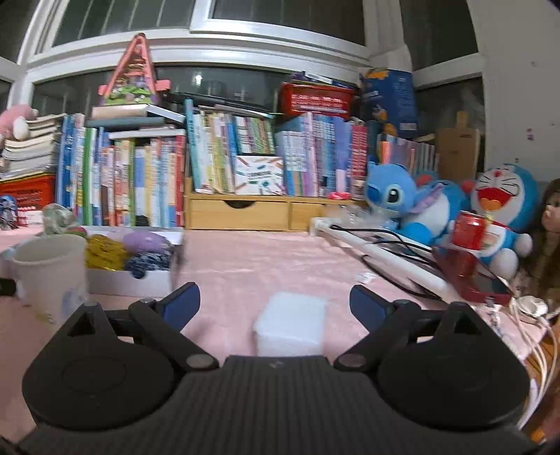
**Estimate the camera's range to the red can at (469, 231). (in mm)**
347

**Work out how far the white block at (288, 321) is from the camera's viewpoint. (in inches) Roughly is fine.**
7

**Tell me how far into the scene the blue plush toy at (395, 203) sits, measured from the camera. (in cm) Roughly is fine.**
54

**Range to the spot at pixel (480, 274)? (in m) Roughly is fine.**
0.26

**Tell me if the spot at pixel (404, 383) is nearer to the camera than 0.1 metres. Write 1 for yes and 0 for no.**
1

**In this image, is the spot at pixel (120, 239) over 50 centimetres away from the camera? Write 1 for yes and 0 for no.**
0

